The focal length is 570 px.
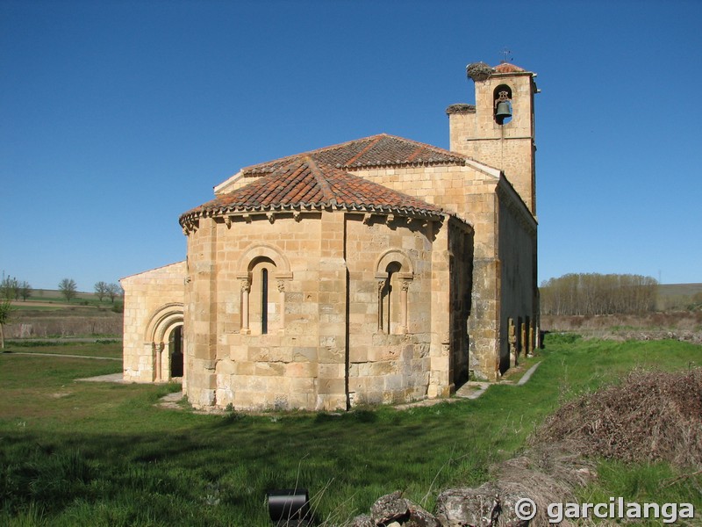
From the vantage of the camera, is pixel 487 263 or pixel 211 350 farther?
pixel 487 263

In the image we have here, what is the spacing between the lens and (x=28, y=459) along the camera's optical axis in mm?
5512

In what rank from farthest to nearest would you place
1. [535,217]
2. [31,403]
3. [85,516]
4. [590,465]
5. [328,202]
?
1. [535,217]
2. [31,403]
3. [328,202]
4. [590,465]
5. [85,516]

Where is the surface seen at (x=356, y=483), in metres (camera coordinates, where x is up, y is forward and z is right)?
(-2.05, 5.34, 0.05)

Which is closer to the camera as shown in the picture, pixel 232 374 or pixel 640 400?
pixel 640 400

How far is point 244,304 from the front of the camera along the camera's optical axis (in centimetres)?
1115

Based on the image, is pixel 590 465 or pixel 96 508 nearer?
pixel 96 508

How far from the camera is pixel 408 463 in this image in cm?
618

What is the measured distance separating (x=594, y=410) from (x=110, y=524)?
508 centimetres

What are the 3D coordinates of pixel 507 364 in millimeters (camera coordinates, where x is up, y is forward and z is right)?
(-3154, 17844, 4874)

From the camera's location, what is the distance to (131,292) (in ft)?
59.3

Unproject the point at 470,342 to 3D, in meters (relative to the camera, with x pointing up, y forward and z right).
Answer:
(-2.06, 15.06, 3.15)

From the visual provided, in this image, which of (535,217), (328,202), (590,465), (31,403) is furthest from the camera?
(535,217)

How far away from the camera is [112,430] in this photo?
9672 millimetres

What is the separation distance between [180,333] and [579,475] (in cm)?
1800

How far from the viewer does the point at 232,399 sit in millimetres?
11109

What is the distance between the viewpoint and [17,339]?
126 ft

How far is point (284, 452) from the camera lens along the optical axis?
268 inches

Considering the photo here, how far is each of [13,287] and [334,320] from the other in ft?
161

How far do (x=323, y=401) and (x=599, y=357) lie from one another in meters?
11.9

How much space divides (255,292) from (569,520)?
24.8ft

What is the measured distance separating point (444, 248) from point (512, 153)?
11.3 metres

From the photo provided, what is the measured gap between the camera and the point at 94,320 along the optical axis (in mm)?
47594
